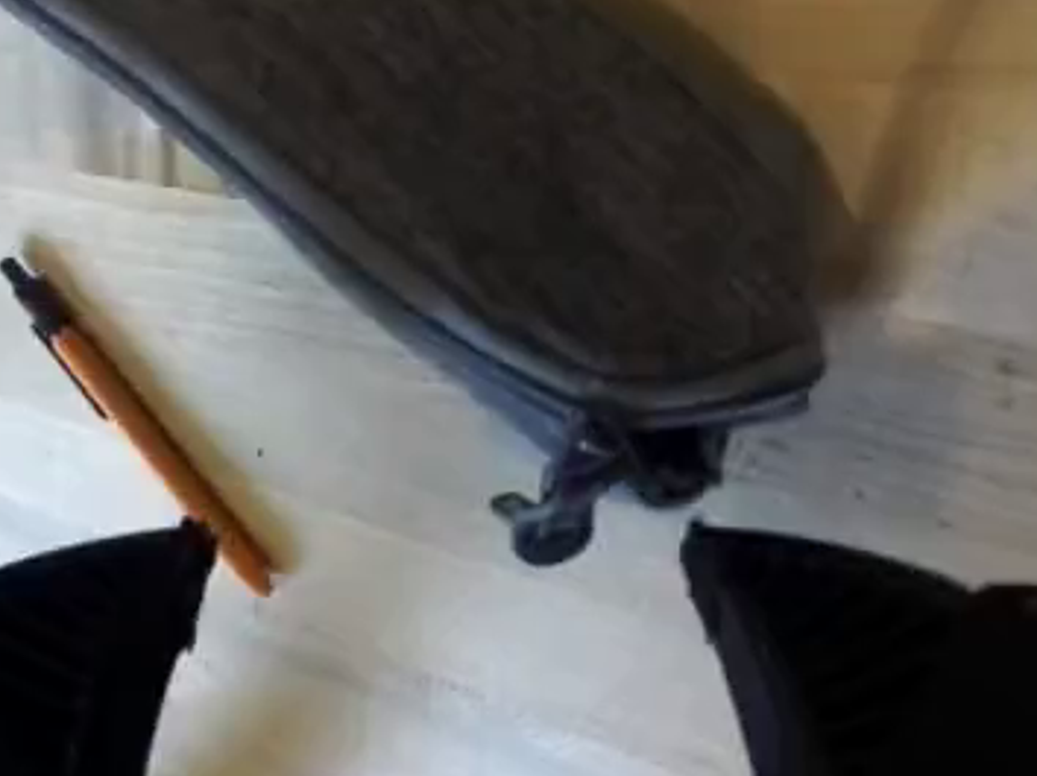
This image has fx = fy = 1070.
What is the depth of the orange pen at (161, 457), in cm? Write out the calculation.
Actual size ≈ 14.7 cm
Opposite edges: (5, 261), (269, 593)
Size in pixels = √((269 − 5)² + (593 − 261)²) = 424 px
Depth = focal length × actual size / size in pixels = 1070 × 14.7 / 424 = 37.1 cm
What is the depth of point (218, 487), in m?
0.359
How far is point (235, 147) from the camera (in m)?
0.182
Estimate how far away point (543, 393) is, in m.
0.187
